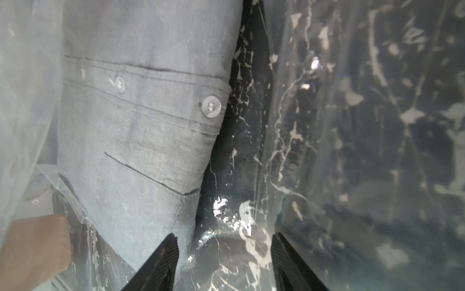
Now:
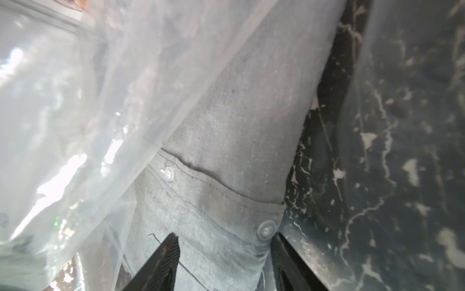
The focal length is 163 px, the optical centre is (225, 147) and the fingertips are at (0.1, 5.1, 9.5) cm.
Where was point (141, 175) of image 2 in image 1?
[92, 105]
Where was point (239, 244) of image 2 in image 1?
[186, 125]
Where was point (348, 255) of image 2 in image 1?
[280, 128]
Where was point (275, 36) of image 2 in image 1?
out of view
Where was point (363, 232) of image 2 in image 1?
[291, 103]
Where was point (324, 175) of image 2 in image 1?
[263, 65]
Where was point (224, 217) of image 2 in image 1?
[172, 102]
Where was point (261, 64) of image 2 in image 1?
out of view
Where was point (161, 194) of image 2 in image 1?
[112, 110]
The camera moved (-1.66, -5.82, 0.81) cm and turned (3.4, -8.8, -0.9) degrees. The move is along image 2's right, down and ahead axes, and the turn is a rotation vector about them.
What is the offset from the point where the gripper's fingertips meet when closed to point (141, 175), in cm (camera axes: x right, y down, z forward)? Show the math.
In image 1: (92, 105)
Lens distortion: small
Without the rotation = (92, 105) rotated by (-3.4, 8.8, 0.9) degrees = (131, 117)
Parallax in y = 117 - 175 = -58 px
Pixels from centre = 117 - 147 = -30 px
Depth = (focal length × move down - pixels from centre × move ahead) / parallax = (163 × (-5.82) - (-30) × 0.81) / (-58) = (-948.66 - (-24.3)) / (-58) = -924.36 / (-58) = 15.9 cm
Right of the camera = (x - centre x) × depth / focal length = (141 - 225) × 15.9 / 163 = -8.2 cm
Down from the camera = (y - centre y) × depth / focal length = (175 - 147) × 15.9 / 163 = 2.7 cm
Offset = (right, down, depth) - fingertips = (-8.2, 2.7, 15.9) - (0.1, 5.1, 9.5) = (-8.3, -2.4, 6.4) cm
Would closing now pinch that exact spot? no
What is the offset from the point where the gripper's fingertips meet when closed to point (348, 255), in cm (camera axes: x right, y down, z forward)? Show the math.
In image 1: (280, 128)
Lens distortion: small
Without the rotation = (280, 128) rotated by (-3.4, 8.8, 0.9) degrees = (310, 138)
Parallax in y = 138 - 255 = -117 px
Pixels from centre = 138 - 147 = -9 px
Depth = (focal length × move down - pixels from centre × move ahead) / parallax = (163 × (-5.82) - (-9) × 0.81) / (-117) = (-948.66 - (-7.29)) / (-117) = -941.37 / (-117) = 8.0 cm
Right of the camera ≈ 6.1 cm
Down from the camera ≈ 5.0 cm
Offset = (right, down, depth) - fingertips = (6.1, 5.0, 8.0) - (0.1, 5.1, 9.5) = (6.0, -0.1, -1.5) cm
Would closing now pinch that exact spot? no
